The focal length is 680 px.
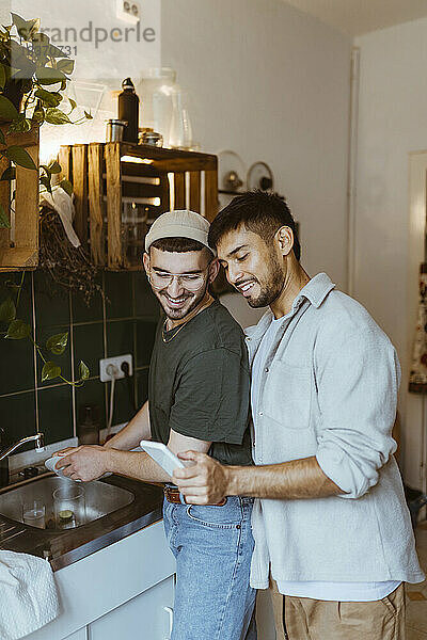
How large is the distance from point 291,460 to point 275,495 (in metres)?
0.10

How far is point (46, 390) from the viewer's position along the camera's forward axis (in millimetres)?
2264

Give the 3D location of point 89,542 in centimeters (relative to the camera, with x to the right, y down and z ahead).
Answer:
(-31, 55, 168)

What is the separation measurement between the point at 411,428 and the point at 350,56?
2.12m

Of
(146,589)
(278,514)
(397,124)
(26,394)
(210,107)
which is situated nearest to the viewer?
(278,514)

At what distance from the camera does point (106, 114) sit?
7.83ft

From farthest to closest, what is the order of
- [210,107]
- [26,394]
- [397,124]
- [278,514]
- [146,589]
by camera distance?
[397,124], [210,107], [26,394], [146,589], [278,514]

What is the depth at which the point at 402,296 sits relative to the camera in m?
3.78

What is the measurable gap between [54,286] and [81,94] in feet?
2.17

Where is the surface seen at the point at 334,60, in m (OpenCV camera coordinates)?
(0.65, -1.40, 3.64)

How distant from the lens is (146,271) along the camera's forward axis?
72.0 inches

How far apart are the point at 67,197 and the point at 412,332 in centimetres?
232

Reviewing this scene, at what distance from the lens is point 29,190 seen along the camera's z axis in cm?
183

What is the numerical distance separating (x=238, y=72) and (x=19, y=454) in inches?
73.6

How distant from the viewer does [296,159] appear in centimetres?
338

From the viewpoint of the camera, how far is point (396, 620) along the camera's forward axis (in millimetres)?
1575

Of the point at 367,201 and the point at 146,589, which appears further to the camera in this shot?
the point at 367,201

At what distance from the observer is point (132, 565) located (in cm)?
180

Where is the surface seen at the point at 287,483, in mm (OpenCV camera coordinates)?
(160, 353, 1456)

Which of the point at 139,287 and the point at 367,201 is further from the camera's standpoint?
the point at 367,201

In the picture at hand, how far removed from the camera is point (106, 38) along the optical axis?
2387mm

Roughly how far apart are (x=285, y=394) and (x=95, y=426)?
1.03 m

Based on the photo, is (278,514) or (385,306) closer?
(278,514)
